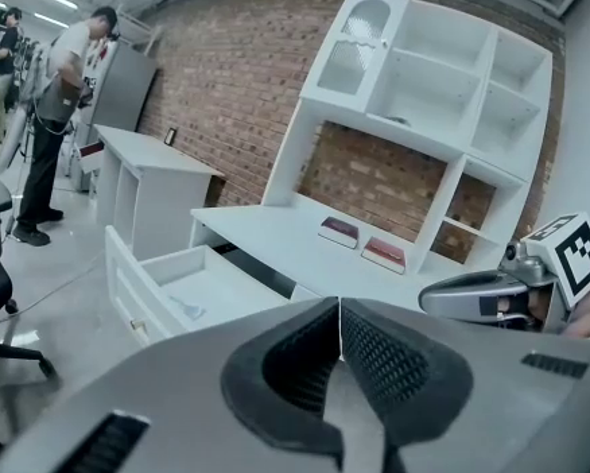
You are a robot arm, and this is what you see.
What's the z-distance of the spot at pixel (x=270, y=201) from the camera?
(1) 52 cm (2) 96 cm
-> 2
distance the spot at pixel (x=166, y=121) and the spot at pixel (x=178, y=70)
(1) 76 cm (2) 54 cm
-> 2
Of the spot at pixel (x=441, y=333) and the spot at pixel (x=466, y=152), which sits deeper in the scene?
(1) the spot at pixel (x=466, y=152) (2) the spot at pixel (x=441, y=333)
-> 1
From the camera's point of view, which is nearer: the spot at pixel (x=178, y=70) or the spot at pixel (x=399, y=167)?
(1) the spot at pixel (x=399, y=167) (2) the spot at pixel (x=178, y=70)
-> 1
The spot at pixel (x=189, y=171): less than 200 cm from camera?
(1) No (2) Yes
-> 2
